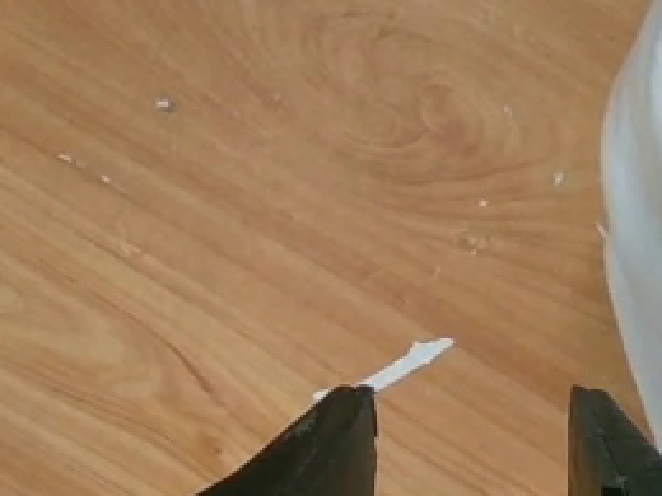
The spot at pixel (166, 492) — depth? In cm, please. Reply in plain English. The camera sees the spot at pixel (166, 492) at a depth of 26.0 centimeters.
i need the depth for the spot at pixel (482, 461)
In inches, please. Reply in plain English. The camera is separated from the spot at pixel (482, 461) by 9.3 inches.
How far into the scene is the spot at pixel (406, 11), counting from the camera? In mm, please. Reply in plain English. Measured from the camera, the spot at pixel (406, 11) is 220 millimeters away.
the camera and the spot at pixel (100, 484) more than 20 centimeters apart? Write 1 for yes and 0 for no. 1
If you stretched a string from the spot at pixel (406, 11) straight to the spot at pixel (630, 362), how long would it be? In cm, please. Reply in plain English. The 3D distance between the spot at pixel (406, 11) and the spot at pixel (630, 362) comes to 8.3 centimeters.
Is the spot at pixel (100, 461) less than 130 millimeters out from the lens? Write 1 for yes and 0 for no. 0
